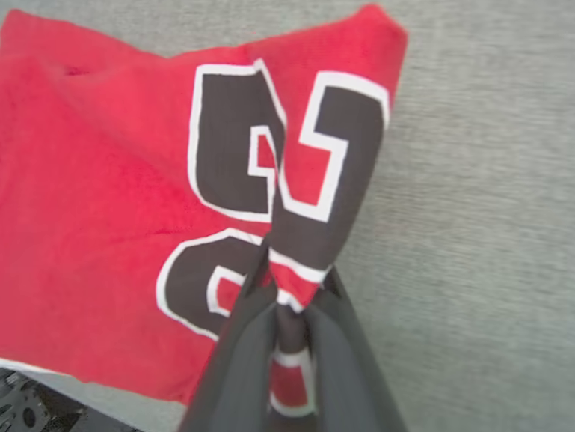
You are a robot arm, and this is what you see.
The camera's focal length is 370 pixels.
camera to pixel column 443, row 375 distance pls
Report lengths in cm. Around 13.3 cm.
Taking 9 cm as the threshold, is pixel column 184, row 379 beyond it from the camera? yes
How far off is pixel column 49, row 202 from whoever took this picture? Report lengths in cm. 15.9 cm, roughly.
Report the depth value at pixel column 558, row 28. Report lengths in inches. It's about 4.6 in away.
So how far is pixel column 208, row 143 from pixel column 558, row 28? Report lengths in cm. It comes to 11.9 cm.
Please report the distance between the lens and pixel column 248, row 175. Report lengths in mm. Looks like 110 mm.
